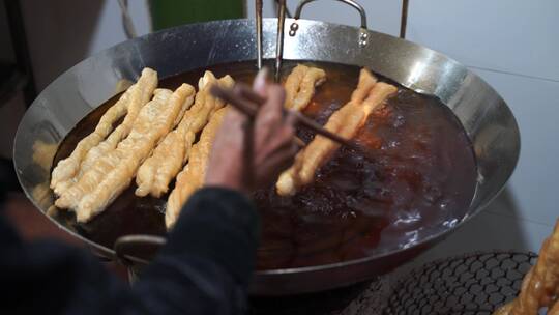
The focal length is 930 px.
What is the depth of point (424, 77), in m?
1.57
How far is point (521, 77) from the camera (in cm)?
166.9
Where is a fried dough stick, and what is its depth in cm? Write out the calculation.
Pixel: (125, 155)
Endpoints: (76, 213), (188, 85)
Apparent size = √((188 − 76)² + (213 − 85)²) = 170 px
Actual size ≈ 25.3 cm
Distance from the camera = focal length × actual size / apparent size = 930 × 25.3 / 170 = 138.4 cm
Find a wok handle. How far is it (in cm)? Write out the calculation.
Pixel: (133, 242)
Endpoints: (115, 254), (164, 237)
Apparent size = √((164 − 115)² + (254 − 237)²) = 52 px
Actual size ≈ 6.3 cm
Distance from the camera = focal length × actual size / apparent size = 930 × 6.3 / 52 = 112.7 cm
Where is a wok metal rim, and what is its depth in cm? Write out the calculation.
Pixel: (282, 270)
Endpoints: (17, 167), (513, 167)
Apparent size = 513 − 17 = 496 px
Actual size ≈ 63.0 cm
Distance from the camera = focal length × actual size / apparent size = 930 × 63.0 / 496 = 118.1 cm
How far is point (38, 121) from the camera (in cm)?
143.7
